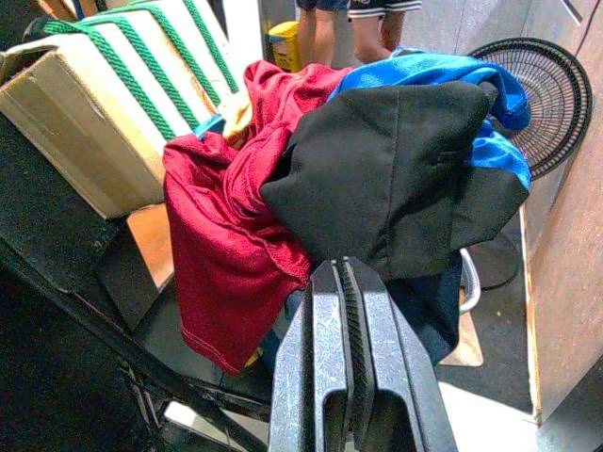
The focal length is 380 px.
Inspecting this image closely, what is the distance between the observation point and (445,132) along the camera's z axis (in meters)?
0.20

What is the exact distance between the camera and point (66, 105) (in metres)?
0.34

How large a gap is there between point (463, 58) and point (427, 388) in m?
0.24

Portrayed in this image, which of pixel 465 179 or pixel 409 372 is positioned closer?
pixel 409 372

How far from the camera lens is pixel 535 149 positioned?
0.91 meters

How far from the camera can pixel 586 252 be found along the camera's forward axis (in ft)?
2.33

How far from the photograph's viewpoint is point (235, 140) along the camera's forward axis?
42.5 centimetres

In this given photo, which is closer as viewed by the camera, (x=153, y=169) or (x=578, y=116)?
(x=153, y=169)

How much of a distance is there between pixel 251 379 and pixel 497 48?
87.1cm

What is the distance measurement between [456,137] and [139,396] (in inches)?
25.16

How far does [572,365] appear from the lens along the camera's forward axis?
2.213ft

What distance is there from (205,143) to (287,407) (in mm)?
366

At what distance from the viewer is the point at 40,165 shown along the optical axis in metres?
0.39

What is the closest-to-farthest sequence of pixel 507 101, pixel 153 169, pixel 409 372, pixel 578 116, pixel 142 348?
pixel 409 372
pixel 507 101
pixel 153 169
pixel 142 348
pixel 578 116

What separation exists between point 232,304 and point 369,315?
23.2 cm

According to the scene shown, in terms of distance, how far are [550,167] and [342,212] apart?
0.88m

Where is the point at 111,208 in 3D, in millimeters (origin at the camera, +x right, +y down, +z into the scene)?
(-209, -14, 421)

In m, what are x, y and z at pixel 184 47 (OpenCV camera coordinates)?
(-0.133, -0.196, 0.432)

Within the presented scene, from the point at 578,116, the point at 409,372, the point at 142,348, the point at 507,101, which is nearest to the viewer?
the point at 409,372

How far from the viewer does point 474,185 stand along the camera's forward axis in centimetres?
23.1

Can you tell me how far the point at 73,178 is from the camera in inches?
15.90

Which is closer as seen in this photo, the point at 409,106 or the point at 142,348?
the point at 409,106

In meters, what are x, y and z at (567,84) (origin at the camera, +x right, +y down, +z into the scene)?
(0.576, -0.296, 0.829)
